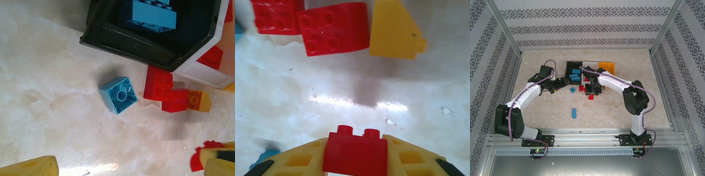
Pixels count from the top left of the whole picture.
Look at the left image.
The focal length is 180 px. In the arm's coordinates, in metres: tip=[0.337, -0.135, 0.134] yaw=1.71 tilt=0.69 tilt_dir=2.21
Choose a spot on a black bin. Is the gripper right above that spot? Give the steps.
Black bin: pixel (133, 43)
Spot straight below the gripper: (65, 119)
Gap right in the picture: about 0.058 m
Gap up in the picture: about 0.080 m
Picture right, in the arm's axes = (cos(yaw), sin(yaw)) = (cos(1.71), sin(1.71)) = (-0.139, 0.990)
Picture up, in the arm's axes = (-sin(yaw), cos(yaw)) = (-0.990, -0.139)
Move = gap right * picture right + gap up * picture up = 0.058 * (-0.139, 0.990) + 0.080 * (-0.990, -0.139) = (-0.087, 0.046) m
New position = tip + move = (0.337, -0.135) + (-0.087, 0.046) = (0.250, -0.089) m
Distance to move = sqrt((-0.087)^2 + 0.046^2) = 0.098 m
Lined up (within 0.02 m)? 0.098 >= 0.02, so no
